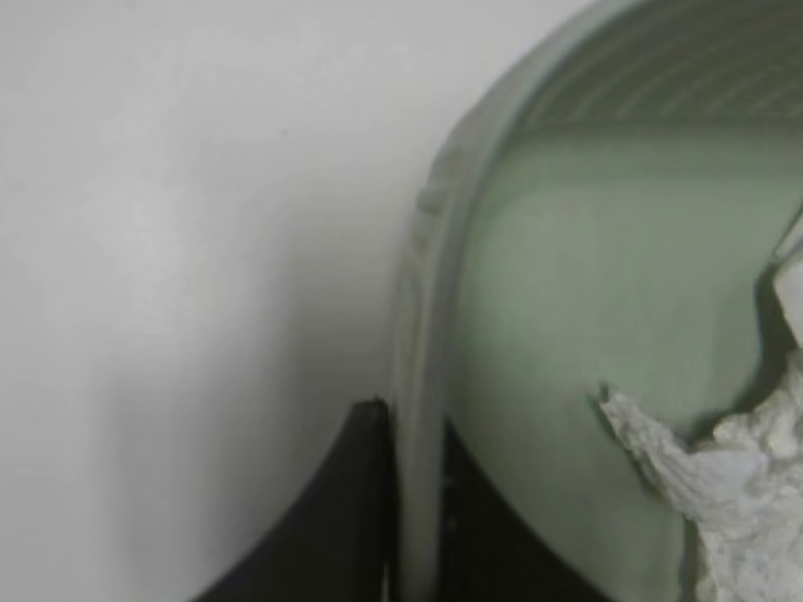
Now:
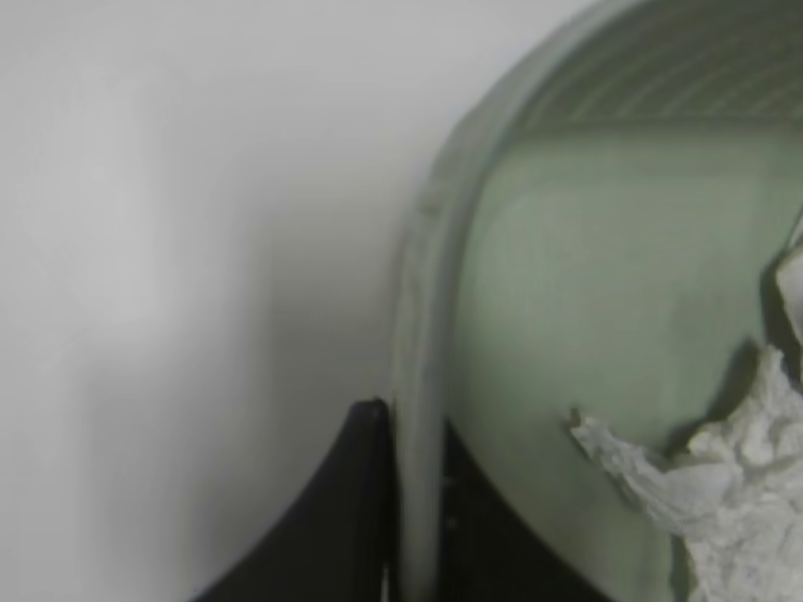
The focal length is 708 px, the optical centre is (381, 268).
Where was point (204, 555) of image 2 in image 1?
[371, 329]
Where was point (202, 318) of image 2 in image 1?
[375, 98]
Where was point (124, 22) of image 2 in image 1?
out of view
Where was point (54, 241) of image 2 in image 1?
[239, 11]
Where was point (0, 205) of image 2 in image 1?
out of view
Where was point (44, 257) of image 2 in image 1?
[230, 26]
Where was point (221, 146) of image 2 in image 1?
out of view
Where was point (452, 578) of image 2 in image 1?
on the gripper
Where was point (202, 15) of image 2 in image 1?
out of view
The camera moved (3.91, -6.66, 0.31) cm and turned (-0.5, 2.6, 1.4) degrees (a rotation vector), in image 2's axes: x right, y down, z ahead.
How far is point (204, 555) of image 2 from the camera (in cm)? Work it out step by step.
Match in image 1: (371, 329)
Lens distortion: small
With the camera's turn undone = (371, 329) rotated by (0.5, -2.6, -1.4) degrees = (340, 323)
Disparity in y = 323 − 555 = -232 px
Pixels from centre = 323 − 268 = 55 px
Depth = (focal length × move down − pixels from centre × move ahead) ÷ disparity = (708 × (-6.66) − 55 × 0.31) ÷ (-232) = (-4715.28 − 17.05) ÷ (-232) = -4732.33 ÷ (-232) = 20.4 cm
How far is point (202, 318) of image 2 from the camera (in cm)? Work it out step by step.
Match in image 1: (375, 98)
Lens distortion: small
With the camera's turn undone = (375, 98) rotated by (0.5, -2.6, -1.4) degrees = (339, 92)
Disparity in y = 92 − 318 = -226 px
Pixels from centre = 92 − 268 = -176 px
Depth = (focal length × move down − pixels from centre × move ahead) ÷ disparity = (708 × (-6.66) − (-176) × 0.31) ÷ (-226) = (-4715.28 − (-54.56)) ÷ (-226) = -4660.72 ÷ (-226) = 20.6 cm
